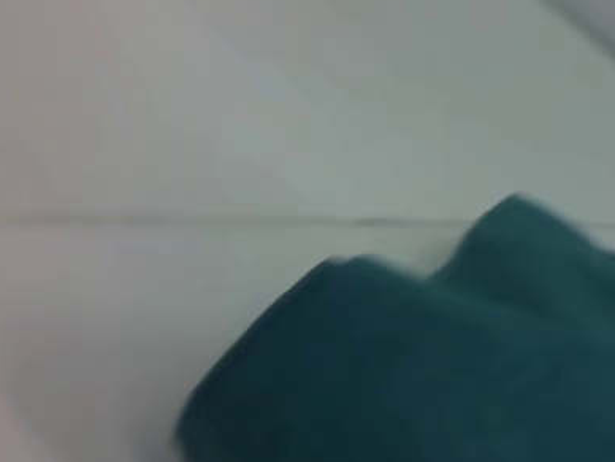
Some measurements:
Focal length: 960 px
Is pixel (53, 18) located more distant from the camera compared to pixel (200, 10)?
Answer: no
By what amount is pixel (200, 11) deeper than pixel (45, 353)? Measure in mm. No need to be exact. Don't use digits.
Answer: two hundred fifty-nine millimetres
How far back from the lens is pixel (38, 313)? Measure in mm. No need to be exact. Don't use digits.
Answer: two hundred ninety-two millimetres
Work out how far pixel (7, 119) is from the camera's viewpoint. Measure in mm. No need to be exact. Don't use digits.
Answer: three hundred seventy-one millimetres
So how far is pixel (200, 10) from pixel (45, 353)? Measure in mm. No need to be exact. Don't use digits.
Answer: three hundred three millimetres
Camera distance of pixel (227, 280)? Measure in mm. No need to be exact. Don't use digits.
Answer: three hundred forty-five millimetres
